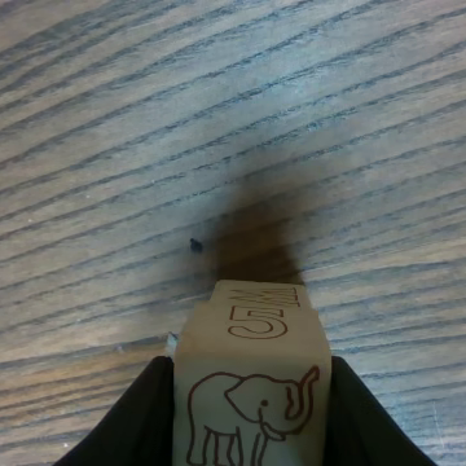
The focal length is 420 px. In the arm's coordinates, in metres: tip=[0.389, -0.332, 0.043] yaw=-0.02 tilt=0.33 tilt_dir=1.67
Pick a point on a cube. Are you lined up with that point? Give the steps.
Cube: at (255, 329)
Spot straight below the gripper: (233, 382)
Offset right in the picture ~ 0.005 m
Offset up in the picture ~ 0.012 m
Picture right, in the arm's axes = (cos(yaw), sin(yaw)) = (cos(-0.02), sin(-0.02)) = (1.000, -0.020)
Picture up, in the arm's axes = (-sin(yaw), cos(yaw)) = (0.020, 1.000)
Move = offset right * picture right + offset up * picture up = 0.005 * (1.000, -0.020) + 0.012 * (0.020, 1.000) = (0.005, 0.012) m
Goal = tip + move = (0.389, -0.332) + (0.005, 0.012) = (0.394, -0.320) m
Distance to move = sqrt(0.005**2 + 0.012**2) = 0.013 m
Lined up (within 0.02 m)? 0.013 < 0.02, so yes
